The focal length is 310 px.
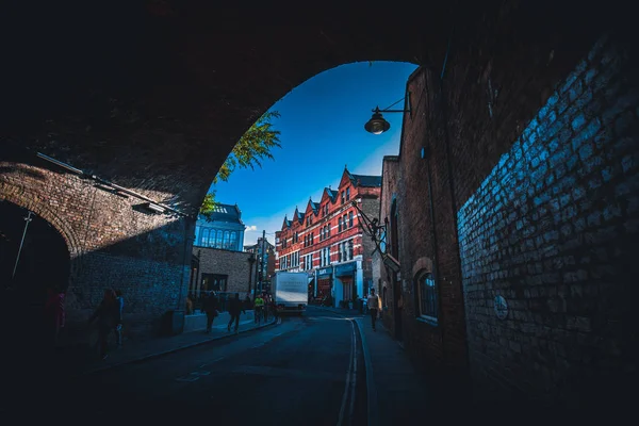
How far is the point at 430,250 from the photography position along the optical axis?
6.89 m

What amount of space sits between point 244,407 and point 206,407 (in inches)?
22.5

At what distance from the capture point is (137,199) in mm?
10891

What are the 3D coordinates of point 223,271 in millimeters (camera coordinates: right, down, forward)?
(-8026, 4833, 25641)

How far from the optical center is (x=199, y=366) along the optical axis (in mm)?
7371

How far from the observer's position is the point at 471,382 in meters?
4.57

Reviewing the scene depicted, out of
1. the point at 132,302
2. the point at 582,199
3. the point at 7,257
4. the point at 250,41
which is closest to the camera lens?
the point at 582,199

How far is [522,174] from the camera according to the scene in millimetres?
2805

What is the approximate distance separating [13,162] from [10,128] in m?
1.06

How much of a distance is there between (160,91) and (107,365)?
6362 mm

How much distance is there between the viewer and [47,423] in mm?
3932

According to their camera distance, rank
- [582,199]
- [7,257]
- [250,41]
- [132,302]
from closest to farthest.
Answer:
[582,199], [250,41], [7,257], [132,302]

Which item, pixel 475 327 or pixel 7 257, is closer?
pixel 475 327

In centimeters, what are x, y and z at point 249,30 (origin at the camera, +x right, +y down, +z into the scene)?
(-130, -342, 576)

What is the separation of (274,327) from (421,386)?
12.7 m

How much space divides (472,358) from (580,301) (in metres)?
2.91

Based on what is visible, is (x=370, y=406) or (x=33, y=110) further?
(x=33, y=110)

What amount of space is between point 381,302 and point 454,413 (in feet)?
48.7

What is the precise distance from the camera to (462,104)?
15.0 ft

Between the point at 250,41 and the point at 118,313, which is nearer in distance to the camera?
the point at 250,41

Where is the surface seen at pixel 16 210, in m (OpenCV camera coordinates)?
(-7.75, -0.07, 7.88)

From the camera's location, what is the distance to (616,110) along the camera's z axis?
170 centimetres

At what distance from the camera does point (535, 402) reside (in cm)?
269
